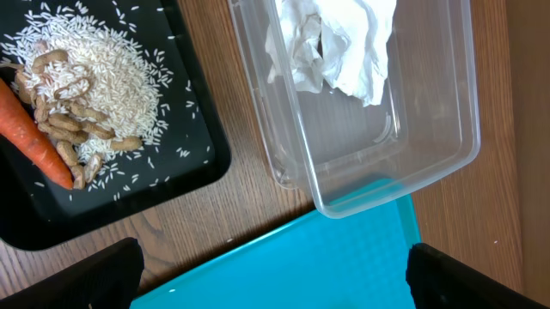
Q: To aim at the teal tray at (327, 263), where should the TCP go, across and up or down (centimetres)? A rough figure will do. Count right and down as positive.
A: (7, 21)
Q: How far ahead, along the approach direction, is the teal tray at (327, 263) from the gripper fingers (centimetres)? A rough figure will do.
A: 19
